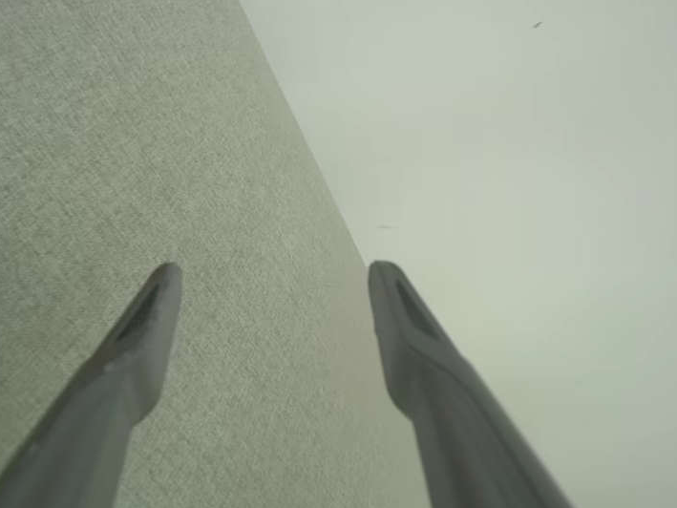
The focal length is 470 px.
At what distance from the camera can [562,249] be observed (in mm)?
692

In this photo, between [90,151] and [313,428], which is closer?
[90,151]

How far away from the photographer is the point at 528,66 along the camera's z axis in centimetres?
57.9

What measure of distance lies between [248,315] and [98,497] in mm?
171

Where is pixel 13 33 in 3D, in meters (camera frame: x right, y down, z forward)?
(-0.112, -0.078, 0.145)

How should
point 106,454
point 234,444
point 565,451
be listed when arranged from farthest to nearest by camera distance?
point 565,451 > point 234,444 > point 106,454

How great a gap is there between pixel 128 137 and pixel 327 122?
460mm

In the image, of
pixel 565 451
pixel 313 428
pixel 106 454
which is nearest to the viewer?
pixel 106 454

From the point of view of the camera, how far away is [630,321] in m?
0.742

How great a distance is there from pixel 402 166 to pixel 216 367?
499 mm

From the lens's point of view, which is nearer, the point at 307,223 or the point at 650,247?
the point at 307,223

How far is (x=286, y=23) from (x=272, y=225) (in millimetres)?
379

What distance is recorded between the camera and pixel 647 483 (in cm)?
87.8

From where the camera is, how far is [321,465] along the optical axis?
0.262 m

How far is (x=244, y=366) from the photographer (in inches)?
8.63

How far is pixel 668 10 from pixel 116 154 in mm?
612

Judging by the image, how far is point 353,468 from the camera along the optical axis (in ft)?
0.988

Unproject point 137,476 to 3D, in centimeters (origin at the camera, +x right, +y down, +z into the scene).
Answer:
(-6.9, 7.8, 15.0)

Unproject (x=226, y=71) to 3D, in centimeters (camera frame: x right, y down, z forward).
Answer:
(-7.5, -12.5, 30.7)

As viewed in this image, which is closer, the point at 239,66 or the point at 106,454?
the point at 106,454

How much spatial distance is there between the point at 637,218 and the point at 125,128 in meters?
0.677

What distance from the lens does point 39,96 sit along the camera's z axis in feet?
0.486

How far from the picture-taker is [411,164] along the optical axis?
64.7 centimetres
